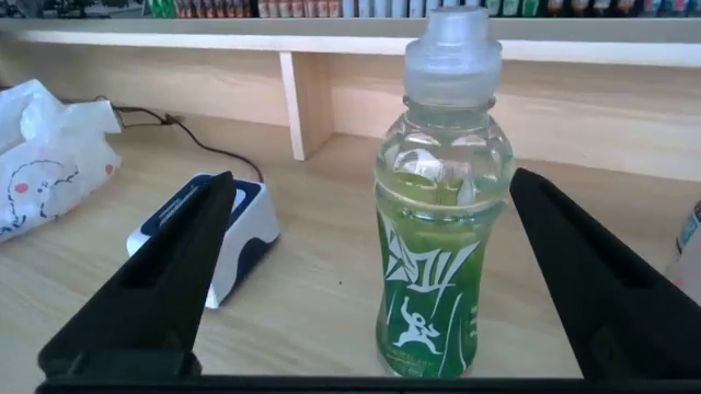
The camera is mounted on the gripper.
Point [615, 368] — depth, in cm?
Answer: About 7.3 cm from the camera.
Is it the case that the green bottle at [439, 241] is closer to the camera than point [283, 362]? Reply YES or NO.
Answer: YES.
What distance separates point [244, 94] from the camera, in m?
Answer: It's 0.637 m away.
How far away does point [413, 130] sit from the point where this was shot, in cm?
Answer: I'd estimate 14.8 cm.
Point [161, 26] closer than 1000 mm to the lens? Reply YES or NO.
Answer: YES.
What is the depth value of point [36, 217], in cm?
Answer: Looks like 41.6 cm.
